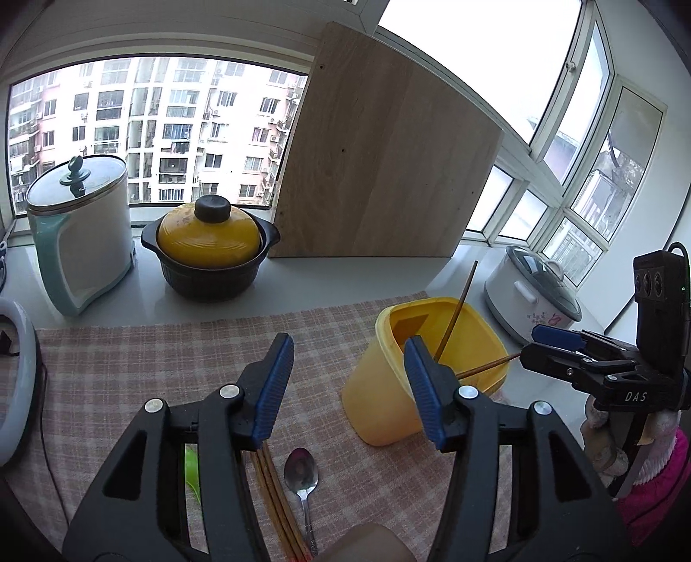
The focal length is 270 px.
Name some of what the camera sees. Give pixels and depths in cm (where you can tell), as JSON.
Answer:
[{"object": "white jug-shaped appliance", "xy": [82, 229]}, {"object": "container", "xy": [380, 411], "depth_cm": 22.0}, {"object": "metal spoon", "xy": [302, 471], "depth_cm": 20.2}, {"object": "yellow lid", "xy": [210, 242], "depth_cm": 28.8}, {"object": "wooden board", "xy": [380, 164], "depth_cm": 45.5}, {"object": "green utensil", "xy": [192, 471]}]

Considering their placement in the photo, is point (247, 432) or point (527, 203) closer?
point (247, 432)

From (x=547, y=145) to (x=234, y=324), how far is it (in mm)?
1223

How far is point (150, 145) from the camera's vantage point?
332 millimetres

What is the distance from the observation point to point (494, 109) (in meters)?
0.610

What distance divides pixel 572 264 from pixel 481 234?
906 millimetres

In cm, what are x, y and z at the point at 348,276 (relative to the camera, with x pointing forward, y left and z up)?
(50.0, -0.3, -0.6)

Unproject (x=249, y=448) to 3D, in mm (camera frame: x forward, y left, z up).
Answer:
(62, 29, -52)

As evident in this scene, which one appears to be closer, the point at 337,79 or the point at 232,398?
the point at 232,398

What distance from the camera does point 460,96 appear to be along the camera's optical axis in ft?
1.430

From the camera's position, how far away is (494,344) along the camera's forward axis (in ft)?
0.835

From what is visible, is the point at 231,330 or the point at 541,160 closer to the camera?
the point at 231,330

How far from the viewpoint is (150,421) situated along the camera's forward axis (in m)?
0.053

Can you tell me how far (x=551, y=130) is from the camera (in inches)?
27.96

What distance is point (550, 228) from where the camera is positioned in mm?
1340

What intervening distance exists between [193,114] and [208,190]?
15.6 cm

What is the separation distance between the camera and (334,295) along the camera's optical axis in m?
0.443

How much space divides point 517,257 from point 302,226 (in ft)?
1.636
